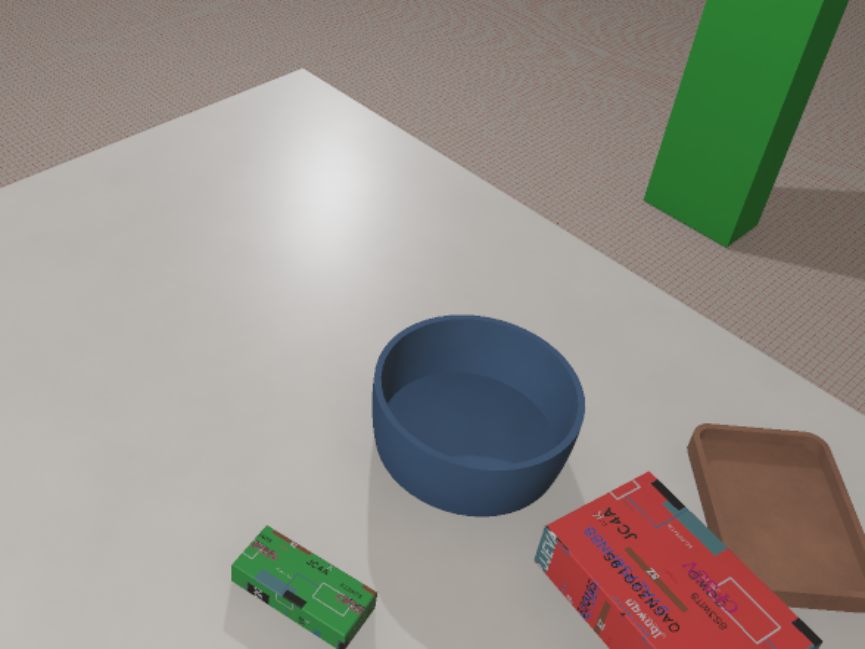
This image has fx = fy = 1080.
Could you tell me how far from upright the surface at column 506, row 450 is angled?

90 degrees

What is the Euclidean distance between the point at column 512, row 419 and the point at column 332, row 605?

20.8 cm

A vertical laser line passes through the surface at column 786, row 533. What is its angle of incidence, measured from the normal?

0 degrees

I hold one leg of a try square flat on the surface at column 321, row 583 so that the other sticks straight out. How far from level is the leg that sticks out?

90 degrees

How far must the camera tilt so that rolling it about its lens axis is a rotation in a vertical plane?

42 degrees

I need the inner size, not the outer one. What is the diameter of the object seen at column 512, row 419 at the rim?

13.2 cm

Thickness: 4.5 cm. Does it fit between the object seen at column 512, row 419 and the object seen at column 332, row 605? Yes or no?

yes

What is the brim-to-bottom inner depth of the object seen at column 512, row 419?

4.9 cm

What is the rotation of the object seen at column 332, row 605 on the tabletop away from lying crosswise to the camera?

29 degrees

